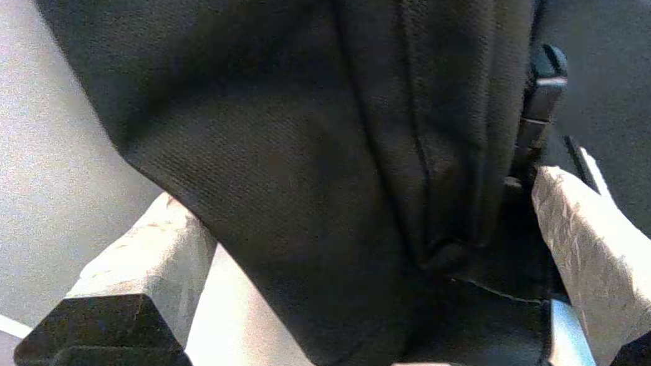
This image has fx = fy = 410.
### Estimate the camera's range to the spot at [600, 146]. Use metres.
around 0.149 metres

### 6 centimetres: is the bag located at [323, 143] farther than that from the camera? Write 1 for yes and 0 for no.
1

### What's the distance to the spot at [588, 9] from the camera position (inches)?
around 6.6 inches

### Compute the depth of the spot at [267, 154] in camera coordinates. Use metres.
around 0.108 metres

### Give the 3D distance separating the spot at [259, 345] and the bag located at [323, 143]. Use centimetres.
around 11.9 centimetres

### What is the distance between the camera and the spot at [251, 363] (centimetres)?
around 18.7 centimetres

